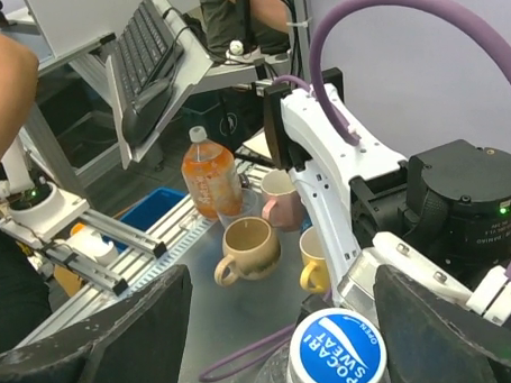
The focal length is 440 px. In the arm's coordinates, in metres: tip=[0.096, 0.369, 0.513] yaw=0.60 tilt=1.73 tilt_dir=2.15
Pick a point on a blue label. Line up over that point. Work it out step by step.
Blue label: pixel (340, 353)
Spot straight below the gripper: below the image
Gap right in the image: about 0.017 m
Gap up in the image: about -0.030 m, ignoring height (the point only appears above the landing spot because of the viewpoint)
Image right, in the arm's axes = (cos(yaw), sin(yaw)) = (cos(0.60), sin(0.60)) = (0.825, 0.565)
Image up, in the arm's axes = (-sin(yaw), cos(yaw)) = (-0.565, 0.825)
Move = gap right * image right + gap up * image up = 0.017 * (0.825, 0.565) + (-0.030) * (-0.565, 0.825) = (0.031, -0.015) m
Goal = tip + move = (0.096, 0.369) + (0.031, -0.015) = (0.127, 0.354) m
Distance to move = sqrt(0.031^2 + (-0.015)^2) = 0.034 m
Already lined up (within 0.02 m)? 0.034 >= 0.02, so no
